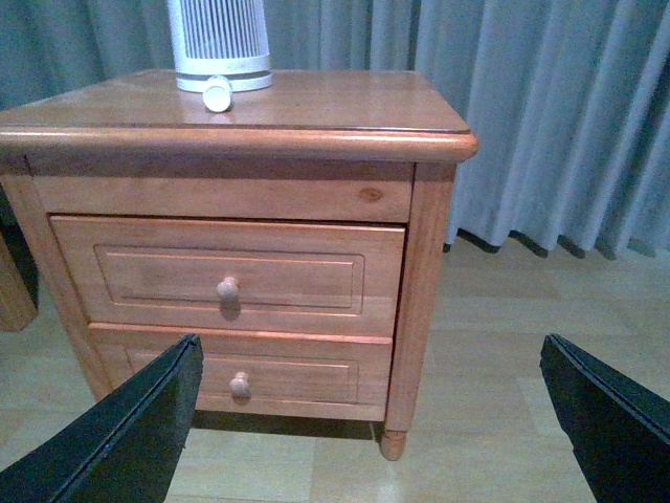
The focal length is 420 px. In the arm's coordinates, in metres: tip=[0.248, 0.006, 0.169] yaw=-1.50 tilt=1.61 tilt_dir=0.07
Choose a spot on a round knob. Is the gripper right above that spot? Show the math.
Round knob: pixel (226, 288)
Where the gripper would land: below the image
Gap right in the image ≈ -0.137 m
Gap up in the image ≈ 0.325 m
Image right, in the arm's axes = (cos(yaw), sin(yaw)) = (cos(-1.50), sin(-1.50)) = (0.071, -0.997)
Image up, in the arm's axes = (-sin(yaw), cos(yaw)) = (0.997, 0.071)
Move = gap right * image right + gap up * image up = -0.137 * (0.071, -0.997) + 0.325 * (0.997, 0.071) = (0.314, 0.160) m
Goal = tip + move = (0.248, 0.006) + (0.314, 0.160) = (0.562, 0.166) m
Length of the move = sqrt(0.314^2 + 0.160^2) = 0.352 m
Lined up (within 0.02 m)? 0.352 >= 0.02, so no
